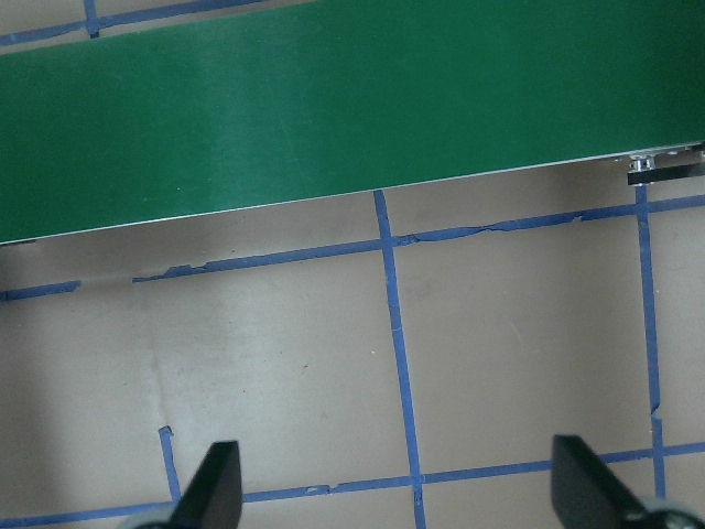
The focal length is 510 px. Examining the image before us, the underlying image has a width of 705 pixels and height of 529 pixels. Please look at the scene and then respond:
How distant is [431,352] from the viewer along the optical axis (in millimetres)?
502

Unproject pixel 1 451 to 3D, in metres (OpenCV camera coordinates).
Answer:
(-0.373, 0.197, 0.531)

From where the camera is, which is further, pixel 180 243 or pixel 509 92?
pixel 180 243

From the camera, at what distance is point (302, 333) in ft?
1.654

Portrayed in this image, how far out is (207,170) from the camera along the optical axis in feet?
1.358

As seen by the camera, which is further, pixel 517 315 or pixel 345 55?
pixel 517 315

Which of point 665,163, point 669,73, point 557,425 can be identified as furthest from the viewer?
point 557,425

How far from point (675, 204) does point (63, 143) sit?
54.4cm

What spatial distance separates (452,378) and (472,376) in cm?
2.0

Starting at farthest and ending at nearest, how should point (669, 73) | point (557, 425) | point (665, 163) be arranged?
point (557, 425), point (665, 163), point (669, 73)

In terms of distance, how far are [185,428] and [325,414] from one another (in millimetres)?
145

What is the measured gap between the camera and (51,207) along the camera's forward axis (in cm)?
42.3

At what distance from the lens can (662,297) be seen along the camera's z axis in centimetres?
48.8

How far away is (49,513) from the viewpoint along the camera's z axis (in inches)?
21.22

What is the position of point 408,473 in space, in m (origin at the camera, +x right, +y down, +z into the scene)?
(0.052, 0.214, 0.519)

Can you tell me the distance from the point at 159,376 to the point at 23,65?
0.991 feet

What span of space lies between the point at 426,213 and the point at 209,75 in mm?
224

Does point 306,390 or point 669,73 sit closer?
point 669,73

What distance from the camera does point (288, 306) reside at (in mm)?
501

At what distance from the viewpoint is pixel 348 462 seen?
0.520 m

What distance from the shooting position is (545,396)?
504mm

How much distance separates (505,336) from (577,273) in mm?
91

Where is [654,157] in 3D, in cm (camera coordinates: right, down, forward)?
(26.1, -9.4, 44.6)
